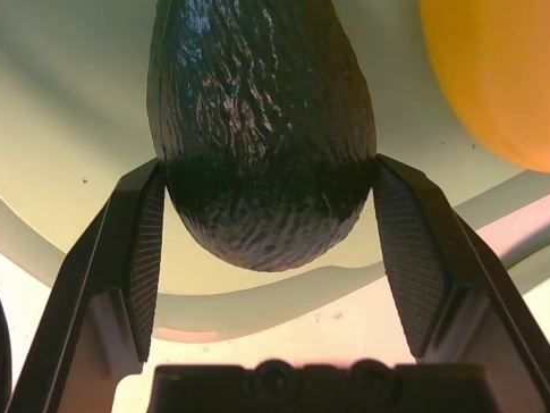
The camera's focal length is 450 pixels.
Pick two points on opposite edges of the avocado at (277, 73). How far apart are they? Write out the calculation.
Physical size ~ 5.0 cm
Endpoints: (149, 114), (352, 50)
Size in the image = sqrt((352 - 149)**2 + (114 - 50)**2) = 213 px
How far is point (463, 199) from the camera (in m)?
0.189
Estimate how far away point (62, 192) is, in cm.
16.8
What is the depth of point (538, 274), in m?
0.206
